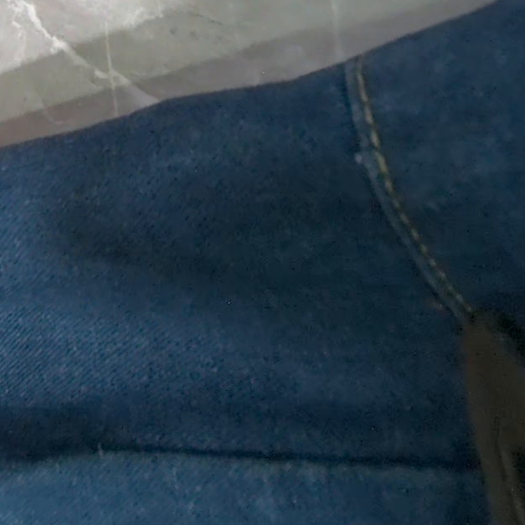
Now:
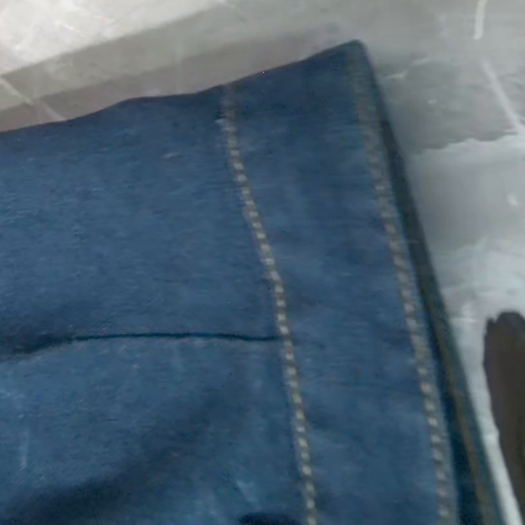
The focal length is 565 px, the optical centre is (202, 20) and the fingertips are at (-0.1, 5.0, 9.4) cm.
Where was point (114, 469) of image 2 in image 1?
out of view
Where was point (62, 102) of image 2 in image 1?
[146, 72]
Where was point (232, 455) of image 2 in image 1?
out of view
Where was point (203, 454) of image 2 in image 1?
out of view
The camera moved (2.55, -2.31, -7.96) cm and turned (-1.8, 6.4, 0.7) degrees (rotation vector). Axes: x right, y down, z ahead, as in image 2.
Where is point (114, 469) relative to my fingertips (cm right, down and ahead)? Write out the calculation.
Same point in image 1: out of view, so can't triangulate
Depth: about 18.2 cm
Right of the camera: about -2.8 cm
Down from the camera: about 13.6 cm
From the fingertips = (right, down, depth) - fingertips = (-2.8, 13.6, 18.2) - (-0.1, 5.0, 9.4) = (-2.7, 8.6, 8.8) cm
Between the fingers? no
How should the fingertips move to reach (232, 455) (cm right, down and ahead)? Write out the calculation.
Same point in image 1: out of view, so can't triangulate
Depth: about 16.1 cm
Right of the camera: about 0.9 cm
Down from the camera: about 11.6 cm
From the fingertips = (right, down, depth) - fingertips = (0.9, 11.6, 16.1) - (-0.1, 5.0, 9.4) = (1.0, 6.6, 6.7) cm
Between the fingers? no
